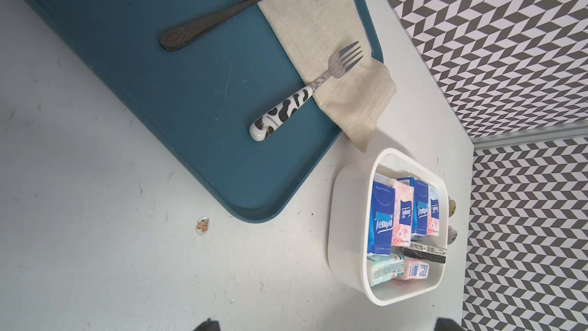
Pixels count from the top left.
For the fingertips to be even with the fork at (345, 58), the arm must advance 26 cm.
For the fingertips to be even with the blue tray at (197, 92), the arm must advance 13 cm.
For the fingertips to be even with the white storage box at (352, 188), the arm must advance 17 cm.
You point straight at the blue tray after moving 9 cm to the left and 7 cm up.
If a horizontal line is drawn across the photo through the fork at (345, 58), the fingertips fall below it.
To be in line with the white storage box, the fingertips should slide 5 cm to the right.
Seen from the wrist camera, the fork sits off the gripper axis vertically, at 10 cm up.
